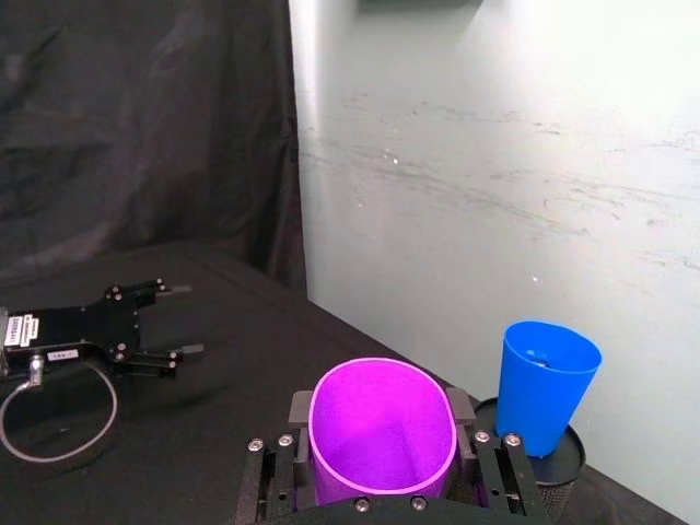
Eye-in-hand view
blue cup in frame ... Yes.
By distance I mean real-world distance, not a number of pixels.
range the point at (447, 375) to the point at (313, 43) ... 77.6 cm.
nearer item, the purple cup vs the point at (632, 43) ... The purple cup.
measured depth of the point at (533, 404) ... 28.4 cm.
